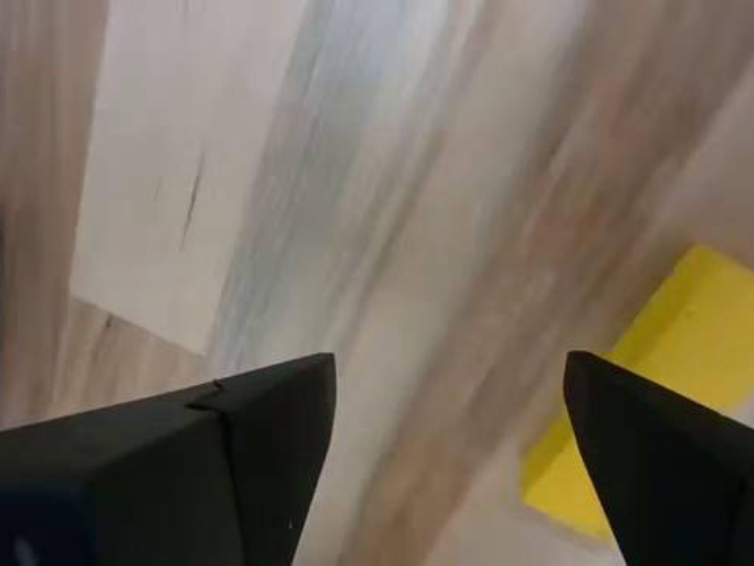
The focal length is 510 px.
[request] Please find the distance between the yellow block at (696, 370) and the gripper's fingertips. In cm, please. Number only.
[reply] 5.8
